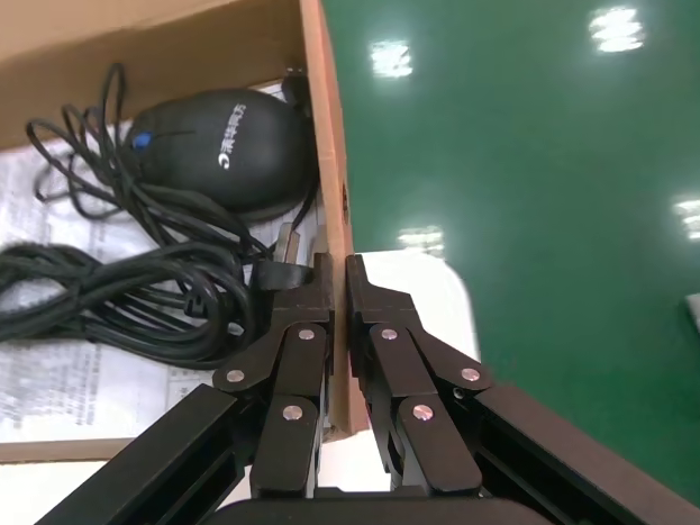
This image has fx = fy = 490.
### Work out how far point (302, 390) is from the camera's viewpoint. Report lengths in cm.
Roughly 9.4 cm from the viewpoint.

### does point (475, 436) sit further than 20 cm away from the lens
No.

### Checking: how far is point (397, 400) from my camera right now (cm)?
Its depth is about 9.3 cm.

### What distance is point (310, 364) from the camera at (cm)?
Maybe 10.2 cm.

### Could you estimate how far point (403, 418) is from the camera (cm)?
Roughly 8.6 cm.

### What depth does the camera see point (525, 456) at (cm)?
It's 8.8 cm away.

